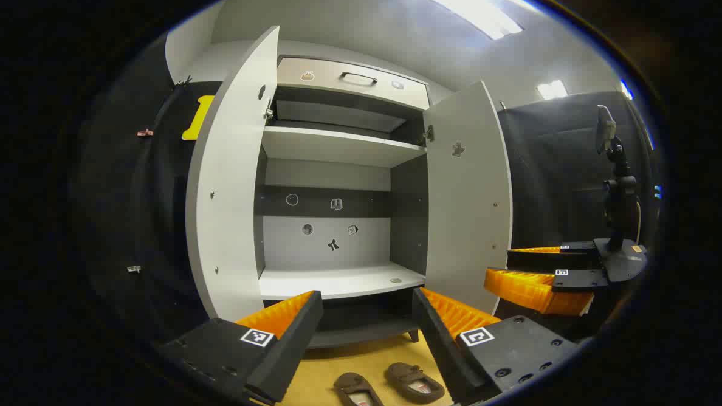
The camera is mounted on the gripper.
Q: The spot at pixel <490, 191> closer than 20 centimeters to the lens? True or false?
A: False
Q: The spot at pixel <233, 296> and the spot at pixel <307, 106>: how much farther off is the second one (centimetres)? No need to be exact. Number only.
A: 38
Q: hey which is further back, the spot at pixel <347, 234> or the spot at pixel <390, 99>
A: spot at pixel <347, 234>
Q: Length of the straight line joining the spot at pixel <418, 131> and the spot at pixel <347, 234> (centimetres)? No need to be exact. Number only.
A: 50
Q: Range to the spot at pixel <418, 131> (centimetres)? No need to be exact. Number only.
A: 61
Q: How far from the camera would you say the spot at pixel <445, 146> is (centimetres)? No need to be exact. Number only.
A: 47
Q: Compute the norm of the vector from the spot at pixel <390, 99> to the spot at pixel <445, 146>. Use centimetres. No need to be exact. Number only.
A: 25
